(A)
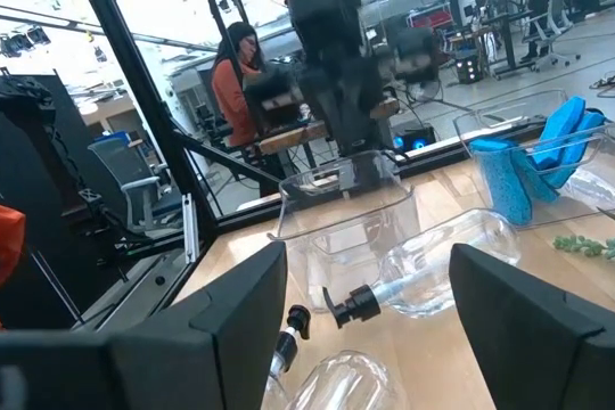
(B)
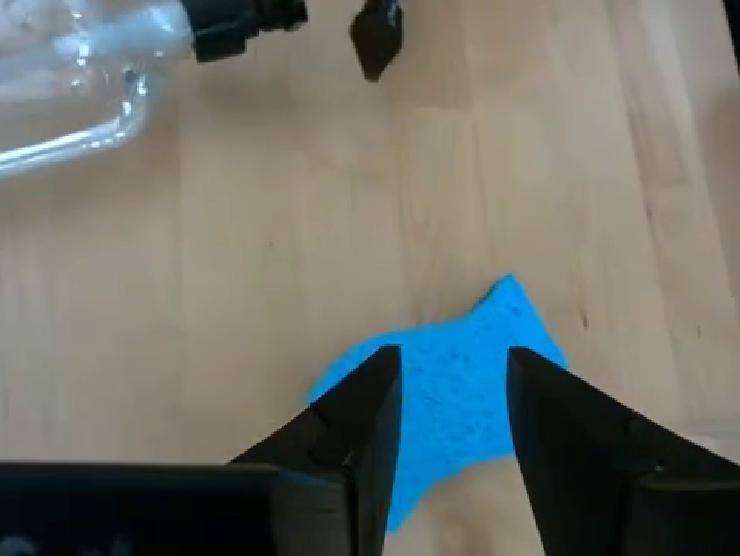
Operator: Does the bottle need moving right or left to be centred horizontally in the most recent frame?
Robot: right
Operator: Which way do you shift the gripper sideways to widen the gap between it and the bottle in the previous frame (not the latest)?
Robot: left
